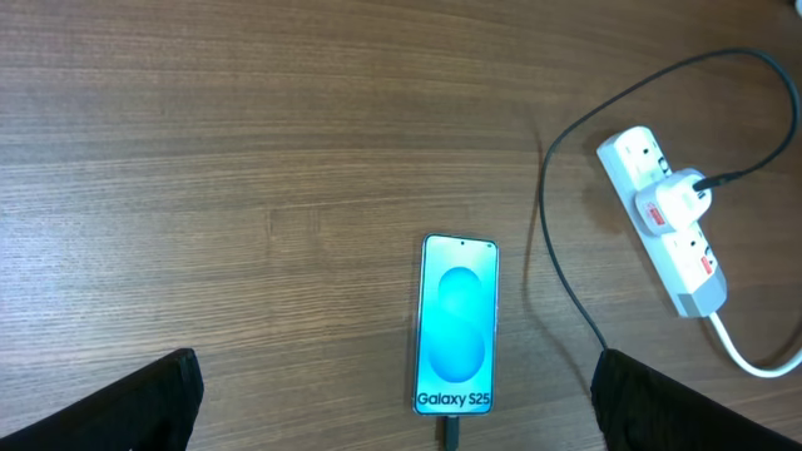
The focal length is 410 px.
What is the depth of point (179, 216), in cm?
29.4
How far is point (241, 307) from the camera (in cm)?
29.8
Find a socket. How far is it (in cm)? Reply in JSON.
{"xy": [630, 154], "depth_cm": 40.9}
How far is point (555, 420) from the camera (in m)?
0.367
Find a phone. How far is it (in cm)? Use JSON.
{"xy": [455, 362], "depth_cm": 33.5}
